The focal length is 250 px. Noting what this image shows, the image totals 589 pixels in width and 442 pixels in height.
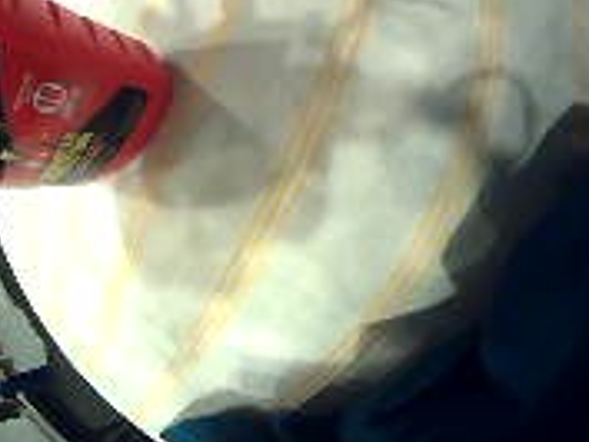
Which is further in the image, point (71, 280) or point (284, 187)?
point (71, 280)

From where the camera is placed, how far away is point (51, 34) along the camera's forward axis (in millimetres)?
38

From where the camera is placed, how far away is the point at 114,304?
157mm

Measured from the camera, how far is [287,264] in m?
0.12

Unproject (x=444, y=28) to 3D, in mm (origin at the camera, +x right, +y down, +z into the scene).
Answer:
(73, -73, 82)

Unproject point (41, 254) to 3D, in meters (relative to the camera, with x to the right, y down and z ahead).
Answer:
(-0.223, 0.063, 0.176)

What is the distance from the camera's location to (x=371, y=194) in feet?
0.35

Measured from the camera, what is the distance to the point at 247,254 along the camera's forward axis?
12.4cm

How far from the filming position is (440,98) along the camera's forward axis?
0.302ft

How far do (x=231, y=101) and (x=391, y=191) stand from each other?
3.25 inches

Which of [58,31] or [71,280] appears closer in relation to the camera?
[58,31]

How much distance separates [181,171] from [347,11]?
11.5 centimetres

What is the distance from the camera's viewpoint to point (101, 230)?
14.6cm

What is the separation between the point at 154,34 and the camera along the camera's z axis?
10.5 centimetres

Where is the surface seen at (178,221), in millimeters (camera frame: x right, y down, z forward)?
(-60, 4, 128)

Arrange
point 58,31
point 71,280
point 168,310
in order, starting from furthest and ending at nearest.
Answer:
point 71,280 → point 168,310 → point 58,31

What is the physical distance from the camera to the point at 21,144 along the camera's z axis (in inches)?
2.08

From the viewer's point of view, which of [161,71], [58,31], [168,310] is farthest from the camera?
[168,310]

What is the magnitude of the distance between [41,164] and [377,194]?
0.14 metres

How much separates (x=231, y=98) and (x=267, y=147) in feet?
0.10

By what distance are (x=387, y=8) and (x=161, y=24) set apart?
13.2 cm

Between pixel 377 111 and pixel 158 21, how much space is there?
14.0 centimetres

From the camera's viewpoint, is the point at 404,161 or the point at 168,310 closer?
the point at 404,161
